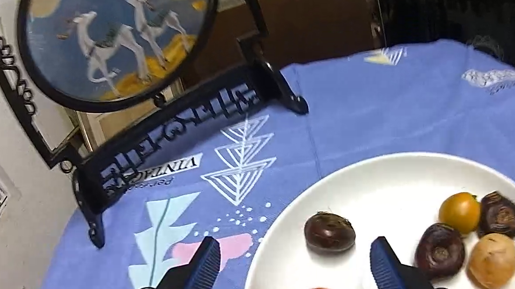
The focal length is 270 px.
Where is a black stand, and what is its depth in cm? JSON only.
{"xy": [121, 11], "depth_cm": 26.3}
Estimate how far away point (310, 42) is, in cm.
102.6
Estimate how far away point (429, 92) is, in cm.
37.5
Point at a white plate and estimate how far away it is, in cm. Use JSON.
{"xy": [387, 174], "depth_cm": 24.7}
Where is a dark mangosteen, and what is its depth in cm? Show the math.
Position in the image: (329, 233)
Edge pixels: (304, 231), (355, 236)
Apparent size = sqrt((355 - 304)^2 + (236 - 231)^2) = 51 px
Physical size ≈ 4.1 cm
Distance from the camera = focal length * physical size / apparent size = 270 * 4.1 / 51 = 21.7 cm
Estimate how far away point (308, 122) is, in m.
0.399
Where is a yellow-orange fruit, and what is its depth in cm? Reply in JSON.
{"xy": [459, 210], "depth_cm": 18.1}
